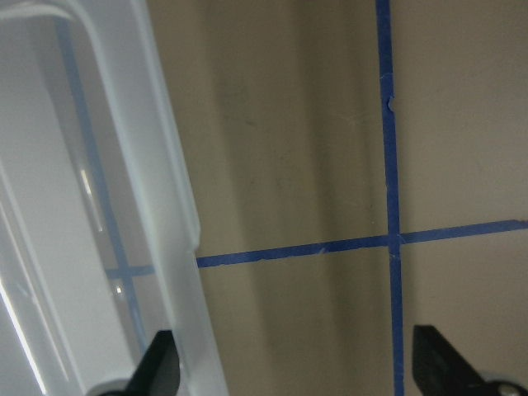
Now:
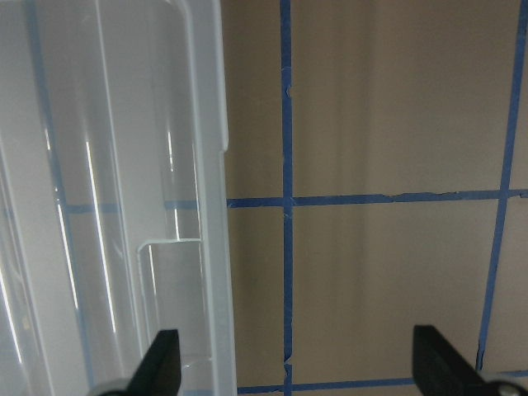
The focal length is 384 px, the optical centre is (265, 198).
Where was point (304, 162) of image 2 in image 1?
[414, 190]
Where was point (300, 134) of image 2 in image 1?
[407, 156]
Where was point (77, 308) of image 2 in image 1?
hidden
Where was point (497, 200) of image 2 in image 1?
out of view
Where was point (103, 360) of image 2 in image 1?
out of view
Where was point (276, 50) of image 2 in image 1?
[373, 54]
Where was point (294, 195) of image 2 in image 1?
[401, 231]
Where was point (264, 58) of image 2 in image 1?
[357, 66]
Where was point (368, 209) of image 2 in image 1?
[497, 239]
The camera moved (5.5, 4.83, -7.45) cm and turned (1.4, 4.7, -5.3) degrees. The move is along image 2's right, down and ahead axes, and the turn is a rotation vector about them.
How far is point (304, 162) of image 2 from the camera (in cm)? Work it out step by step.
Same point in image 1: (414, 190)
Lens distortion: small
With the camera's turn undone = (414, 190) rotated by (-1.4, -4.7, 5.3) degrees = (379, 211)
Shift in x = 379 − 304 = 75 px
Pixels from centre = 379 − 265 = 114 px
Depth = (focal length × move right − pixels from centre × move ahead) / shift = (384 × 5.5 − 114 × (-7.45)) / 75 = (2112 − (-849.3)) / 75 = 2961.3 / 75 = 39.5 cm
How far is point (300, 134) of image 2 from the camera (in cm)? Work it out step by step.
Same point in image 1: (407, 156)
Lens distortion: small
With the camera's turn undone = (407, 156) rotated by (-1.4, -4.7, 5.3) degrees = (375, 178)
Shift in x = 375 − 300 = 75 px
Pixels from centre = 375 − 265 = 110 px
Depth = (focal length × move right − pixels from centre × move ahead) / shift = (384 × 5.5 − 110 × (-7.45)) / 75 = (2112 − (-819.5)) / 75 = 2931.5 / 75 = 39.1 cm
